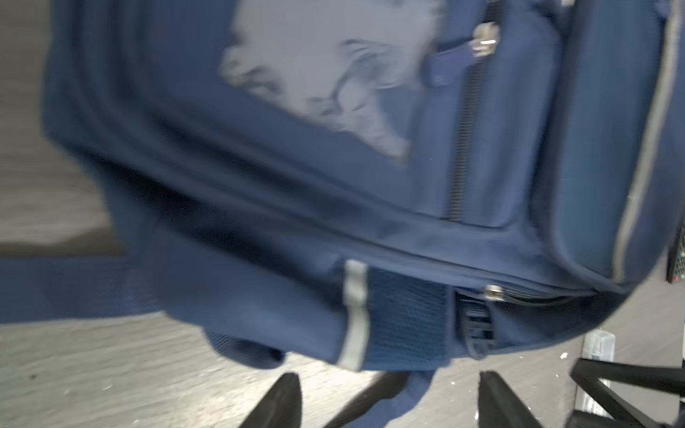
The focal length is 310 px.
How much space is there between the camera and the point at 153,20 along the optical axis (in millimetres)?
116

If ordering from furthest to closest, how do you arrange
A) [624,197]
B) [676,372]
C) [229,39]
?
[624,197]
[676,372]
[229,39]

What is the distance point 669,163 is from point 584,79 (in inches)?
4.86

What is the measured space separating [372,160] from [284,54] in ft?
0.177

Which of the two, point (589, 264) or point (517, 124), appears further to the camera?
point (589, 264)

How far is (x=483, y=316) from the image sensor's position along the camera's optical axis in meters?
0.195

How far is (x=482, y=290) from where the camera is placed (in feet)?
0.605

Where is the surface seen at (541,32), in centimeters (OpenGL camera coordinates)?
(10.7, 9.1, -15.5)

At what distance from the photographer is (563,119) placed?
0.161 m

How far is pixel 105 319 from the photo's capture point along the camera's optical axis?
0.538 feet

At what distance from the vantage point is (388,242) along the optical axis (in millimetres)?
144

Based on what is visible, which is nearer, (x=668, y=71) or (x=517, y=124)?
(x=517, y=124)

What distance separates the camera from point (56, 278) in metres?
0.156

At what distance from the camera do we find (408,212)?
0.144 meters

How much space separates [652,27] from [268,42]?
271 millimetres

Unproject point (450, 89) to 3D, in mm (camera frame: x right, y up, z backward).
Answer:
(53, 57, -147)

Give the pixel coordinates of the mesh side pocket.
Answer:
(404,320)

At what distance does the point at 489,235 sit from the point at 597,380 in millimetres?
115
